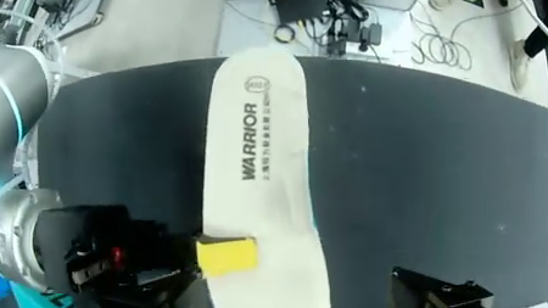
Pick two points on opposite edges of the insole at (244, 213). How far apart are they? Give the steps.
True size ≈ 7.1 cm
Opposite edges: (203, 218), (311, 206)
Apparent size = √((311 - 203)² + (218 - 206)²) = 109 px
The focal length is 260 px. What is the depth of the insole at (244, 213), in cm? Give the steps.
Distance from the camera = focal length × true size / apparent size = 260 × 7.1 / 109 = 16.9 cm
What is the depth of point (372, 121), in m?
0.302
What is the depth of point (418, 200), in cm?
31.0
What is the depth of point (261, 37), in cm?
91.6
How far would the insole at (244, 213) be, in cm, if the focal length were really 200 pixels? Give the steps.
Distance from the camera = focal length × true size / apparent size = 200 × 7.1 / 109 = 13.0 cm
